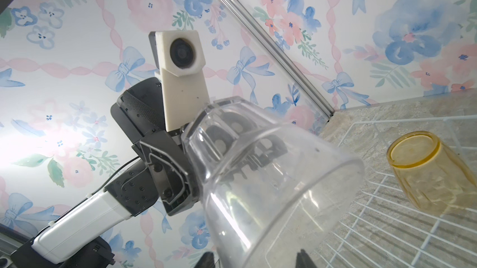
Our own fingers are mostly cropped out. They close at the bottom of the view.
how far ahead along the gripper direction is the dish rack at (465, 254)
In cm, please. 9.8 centimetres.
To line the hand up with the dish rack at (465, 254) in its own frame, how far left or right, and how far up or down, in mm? 275 millimetres to the right, 128 millimetres down.
